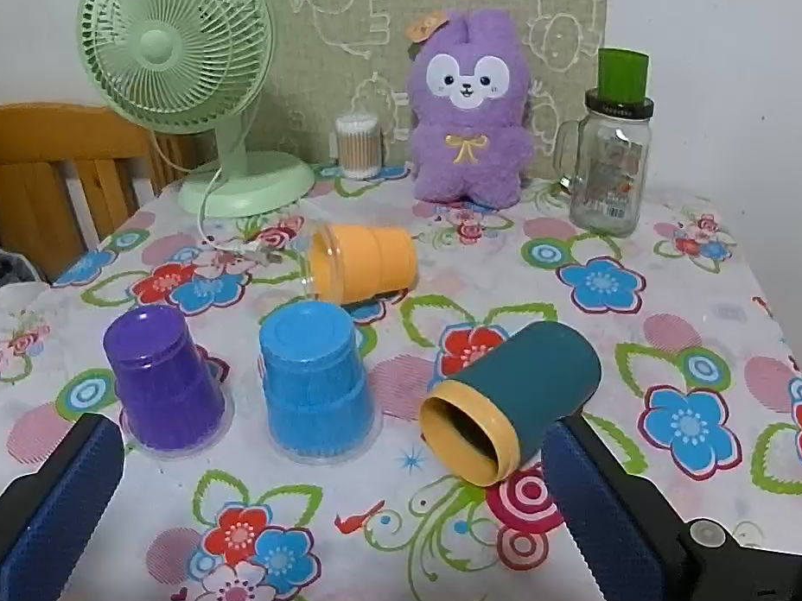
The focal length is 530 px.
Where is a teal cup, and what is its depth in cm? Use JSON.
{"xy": [512, 402], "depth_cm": 26.3}
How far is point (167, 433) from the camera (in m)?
0.307
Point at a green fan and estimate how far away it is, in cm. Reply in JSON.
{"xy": [183, 53], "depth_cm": 46.9}
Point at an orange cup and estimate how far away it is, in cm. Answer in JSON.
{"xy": [365, 262], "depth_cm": 40.6}
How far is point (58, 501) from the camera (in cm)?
7.9
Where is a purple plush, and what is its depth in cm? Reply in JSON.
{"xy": [469, 113], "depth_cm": 53.1}
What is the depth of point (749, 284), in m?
0.401
